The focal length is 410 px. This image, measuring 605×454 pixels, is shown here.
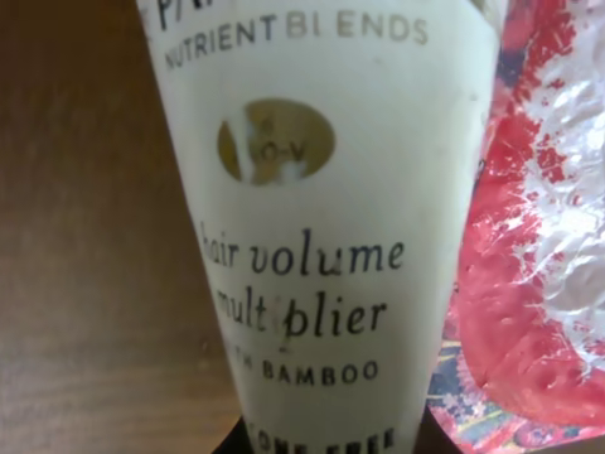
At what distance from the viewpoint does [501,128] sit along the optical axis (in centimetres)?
8.1

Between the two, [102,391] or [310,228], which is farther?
[102,391]

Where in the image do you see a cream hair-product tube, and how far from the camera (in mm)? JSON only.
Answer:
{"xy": [314, 227], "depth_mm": 48}

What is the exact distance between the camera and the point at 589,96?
80mm

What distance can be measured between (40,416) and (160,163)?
4.08 inches

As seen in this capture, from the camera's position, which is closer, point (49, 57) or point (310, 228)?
point (310, 228)

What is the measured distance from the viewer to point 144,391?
153 mm

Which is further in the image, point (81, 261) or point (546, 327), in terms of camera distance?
point (81, 261)

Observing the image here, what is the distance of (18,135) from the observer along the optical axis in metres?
0.130

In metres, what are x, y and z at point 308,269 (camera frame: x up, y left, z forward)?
(-0.005, -0.001, 0.050)

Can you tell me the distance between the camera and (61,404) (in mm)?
154

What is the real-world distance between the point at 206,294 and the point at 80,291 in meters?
0.041

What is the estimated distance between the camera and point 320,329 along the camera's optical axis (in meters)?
0.052

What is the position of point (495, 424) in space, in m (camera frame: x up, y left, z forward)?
(-0.051, -0.049, 0.100)

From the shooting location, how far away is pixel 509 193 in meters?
0.084

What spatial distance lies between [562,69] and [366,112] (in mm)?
61

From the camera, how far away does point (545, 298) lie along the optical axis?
0.088 metres

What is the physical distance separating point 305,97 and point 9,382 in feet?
0.535
